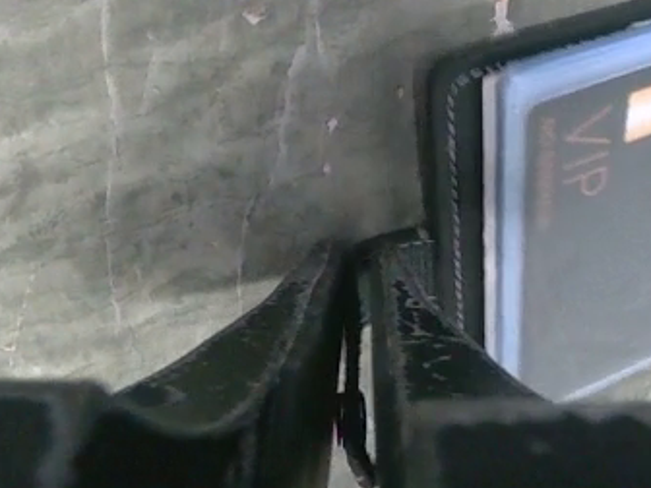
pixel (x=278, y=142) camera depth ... 13.4 cm
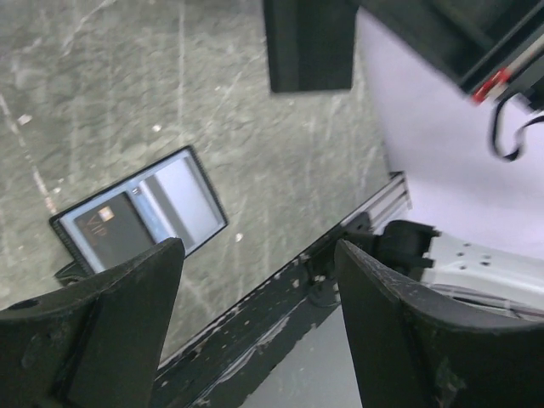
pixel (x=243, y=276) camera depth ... 41.8 cm
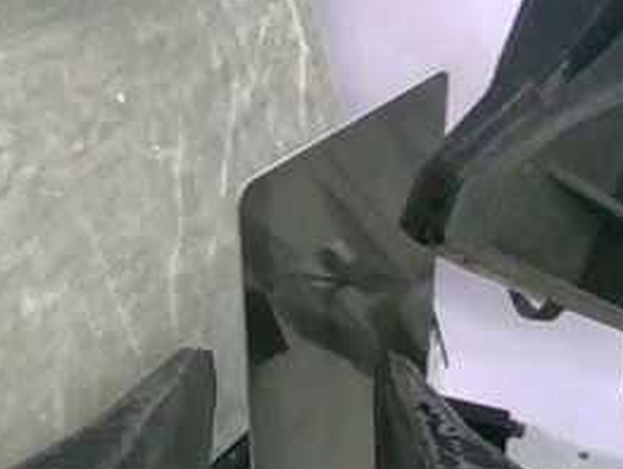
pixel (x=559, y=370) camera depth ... 79.6 cm
